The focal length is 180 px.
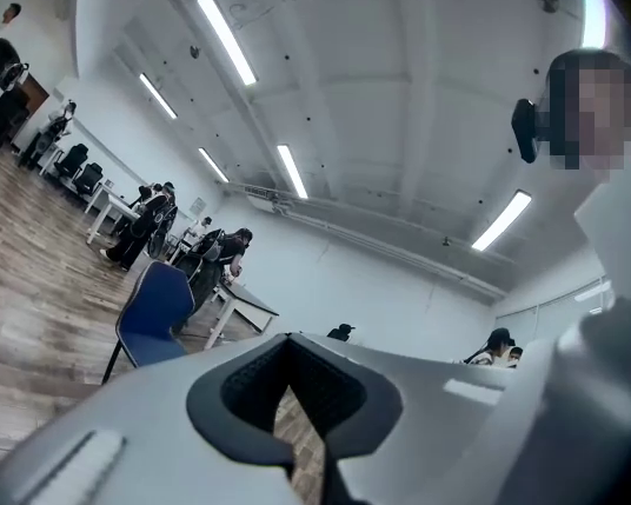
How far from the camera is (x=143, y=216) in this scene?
181.7 cm

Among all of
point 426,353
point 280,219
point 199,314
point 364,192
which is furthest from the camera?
point 280,219

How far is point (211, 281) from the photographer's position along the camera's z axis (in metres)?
1.663

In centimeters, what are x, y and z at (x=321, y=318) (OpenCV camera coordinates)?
(15.4, 137.2, 360.7)

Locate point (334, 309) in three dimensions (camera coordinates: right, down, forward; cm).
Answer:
(41.9, 117.6, 365.0)

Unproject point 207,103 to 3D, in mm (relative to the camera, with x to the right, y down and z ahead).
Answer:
(-2217, -3296, 2696)

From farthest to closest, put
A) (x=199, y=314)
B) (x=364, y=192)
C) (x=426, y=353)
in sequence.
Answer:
(x=364, y=192)
(x=426, y=353)
(x=199, y=314)

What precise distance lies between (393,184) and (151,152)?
6.152m

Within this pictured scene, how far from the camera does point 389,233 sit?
4.082m

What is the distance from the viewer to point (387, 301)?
3.543 m

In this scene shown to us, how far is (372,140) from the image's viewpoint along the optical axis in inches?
108.21

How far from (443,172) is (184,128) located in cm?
626.5

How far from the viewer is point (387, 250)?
3.520 metres

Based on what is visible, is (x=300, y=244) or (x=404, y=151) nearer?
(x=404, y=151)

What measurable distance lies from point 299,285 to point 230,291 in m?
2.220

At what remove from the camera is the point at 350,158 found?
10.624 ft

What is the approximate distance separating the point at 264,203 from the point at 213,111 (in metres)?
2.678

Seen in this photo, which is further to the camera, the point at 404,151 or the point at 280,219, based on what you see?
the point at 280,219

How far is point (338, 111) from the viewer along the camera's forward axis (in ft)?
8.050

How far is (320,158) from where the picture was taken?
3.474 meters

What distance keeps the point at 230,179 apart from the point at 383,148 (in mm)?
4545

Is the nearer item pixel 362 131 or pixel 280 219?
pixel 362 131

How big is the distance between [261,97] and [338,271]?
3844 millimetres
